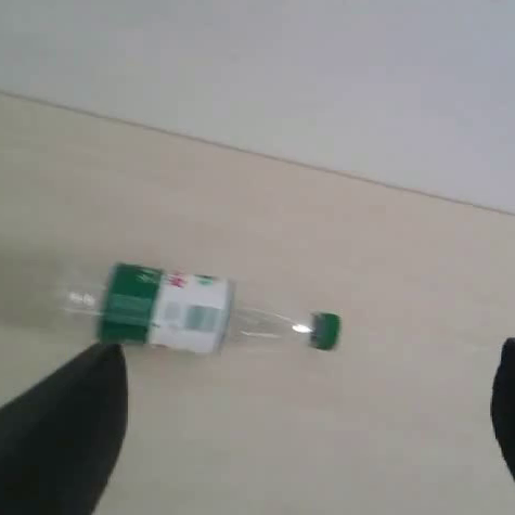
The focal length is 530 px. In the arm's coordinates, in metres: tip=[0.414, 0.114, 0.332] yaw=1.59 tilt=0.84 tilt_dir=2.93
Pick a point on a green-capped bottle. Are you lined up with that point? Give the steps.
Green-capped bottle: pixel (175, 311)
Where the gripper would land if lowered straight down: (196, 461)
Error right in the picture ≈ -0.031 m
Error up in the picture ≈ 0.100 m
Picture right, in the arm's axes = (cos(yaw), sin(yaw)) = (cos(1.59), sin(1.59)) = (-0.019, 1.000)
Picture up, in the arm's axes = (-sin(yaw), cos(yaw)) = (-1.000, -0.019)
Move = error right * picture right + error up * picture up = -0.031 * (-0.019, 1.000) + 0.100 * (-1.000, -0.019) = (-0.099, -0.033) m
Target = tip + move = (0.414, 0.114) + (-0.099, -0.033) = (0.315, 0.081) m
Distance to move = sqrt((-0.099)^2 + (-0.033)^2) = 0.104 m
Lined up (within 0.02 m)? 0.104 >= 0.02, so no
